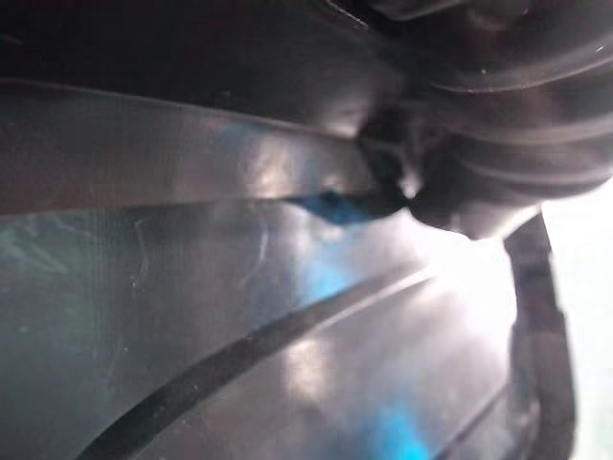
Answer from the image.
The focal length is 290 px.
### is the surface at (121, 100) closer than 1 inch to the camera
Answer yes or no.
no

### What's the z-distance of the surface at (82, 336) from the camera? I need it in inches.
approximately 2.5 inches

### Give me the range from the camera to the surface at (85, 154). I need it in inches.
approximately 2.5 inches

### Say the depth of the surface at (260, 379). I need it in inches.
approximately 3.4 inches

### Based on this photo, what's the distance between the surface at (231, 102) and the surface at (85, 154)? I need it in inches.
approximately 1.4 inches

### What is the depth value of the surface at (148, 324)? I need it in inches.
approximately 2.8 inches

